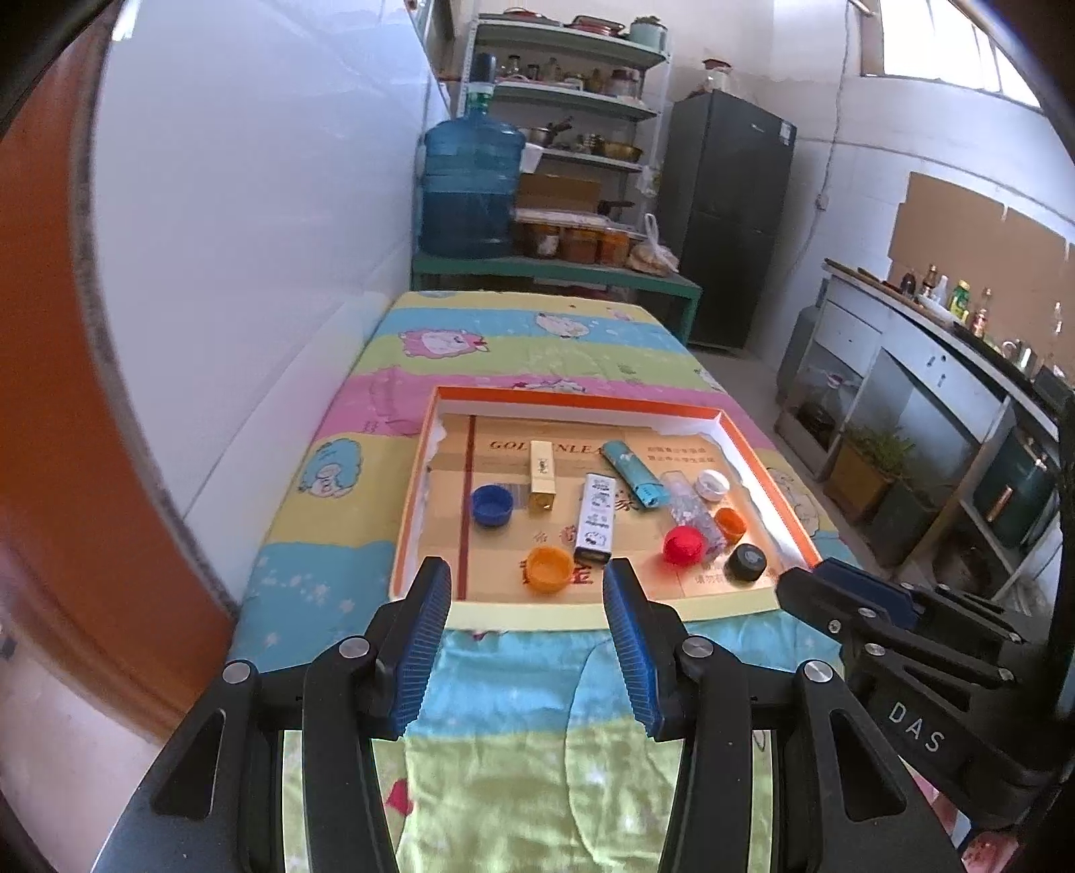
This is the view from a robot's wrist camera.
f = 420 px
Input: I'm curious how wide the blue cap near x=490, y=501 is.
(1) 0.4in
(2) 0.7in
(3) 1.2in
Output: 3
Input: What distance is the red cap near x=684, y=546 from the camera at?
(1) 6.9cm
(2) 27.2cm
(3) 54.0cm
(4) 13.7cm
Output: 2
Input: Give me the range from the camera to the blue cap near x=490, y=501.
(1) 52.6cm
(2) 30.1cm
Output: 2
